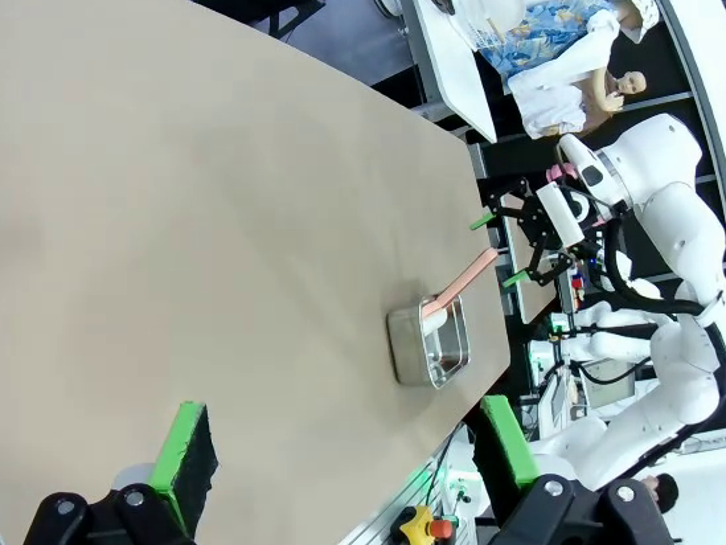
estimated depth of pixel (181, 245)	371 mm
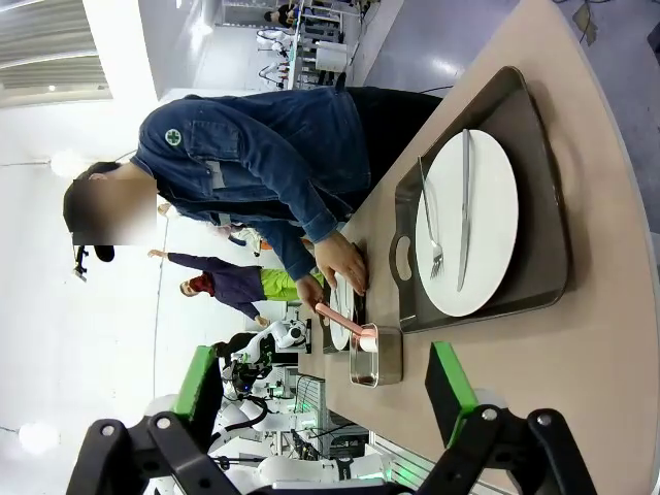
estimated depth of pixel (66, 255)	4747 mm
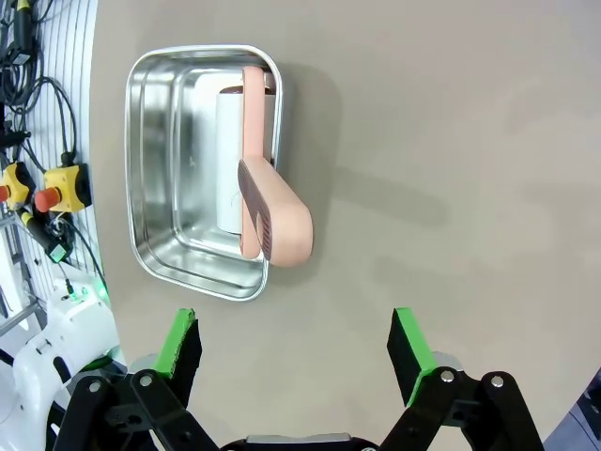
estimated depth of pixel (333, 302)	296 mm
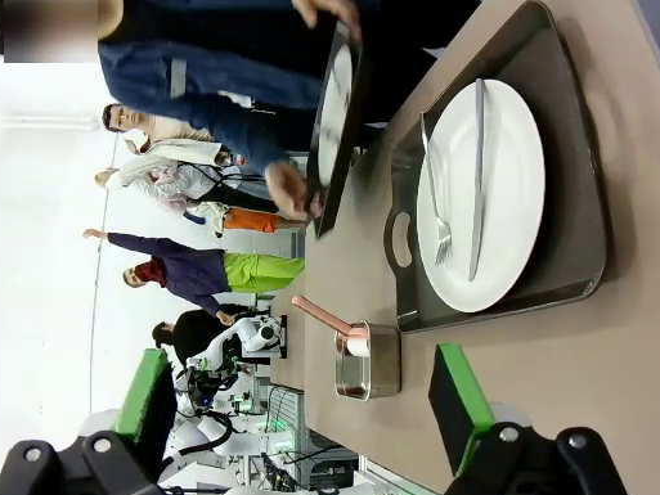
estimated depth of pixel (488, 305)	452 mm
